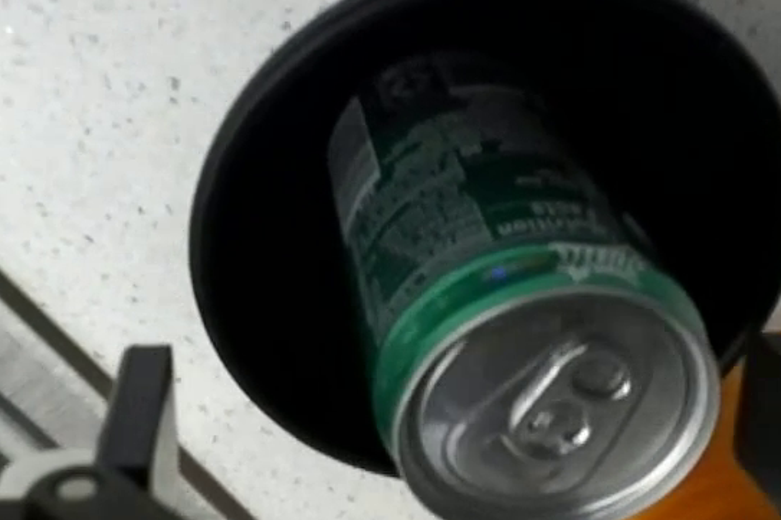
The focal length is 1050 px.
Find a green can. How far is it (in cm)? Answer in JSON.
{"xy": [481, 203], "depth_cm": 18.7}
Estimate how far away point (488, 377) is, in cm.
17.6
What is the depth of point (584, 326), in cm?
17.1
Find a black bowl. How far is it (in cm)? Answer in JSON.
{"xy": [265, 262], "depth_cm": 25.0}
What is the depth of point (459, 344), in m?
0.172
